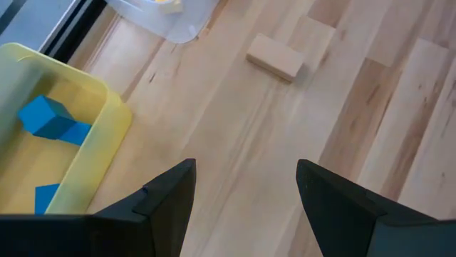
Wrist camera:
Which side of the frame, right or left, is free of the yellow bin seen at column 41, row 161?
Answer:
Right
Which way should the blue block seen at column 75, row 135 slide to get farther from the centre of the photo, left or right?
Answer:
Left
If one sentence says the blue block seen at column 75, row 135 is not left of centre and another says the blue block seen at column 75, row 135 is not right of centre, which sentence is correct, the second or the first?
Answer:
The second
